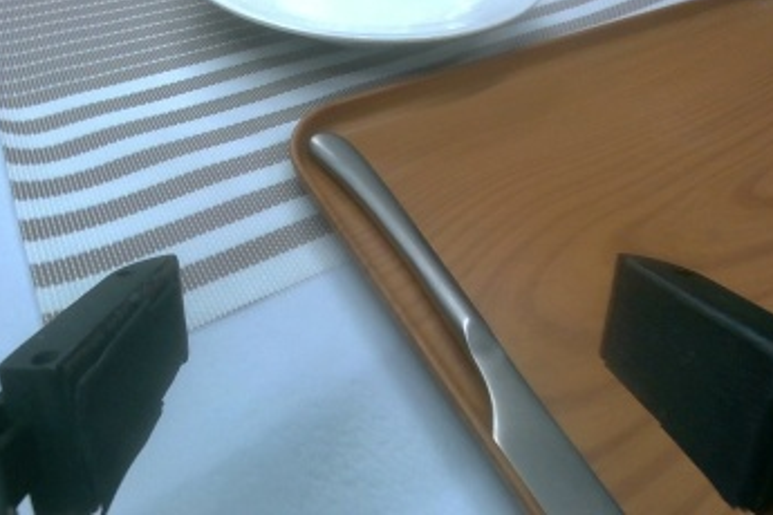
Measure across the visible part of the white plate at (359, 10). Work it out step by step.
Real span ≈ 14.4 cm
Edges: (229, 10), (525, 10)
Span in the image = 525 − 229 = 296 px
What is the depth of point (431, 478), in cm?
14.0
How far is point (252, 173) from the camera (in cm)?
20.8
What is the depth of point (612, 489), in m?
0.137
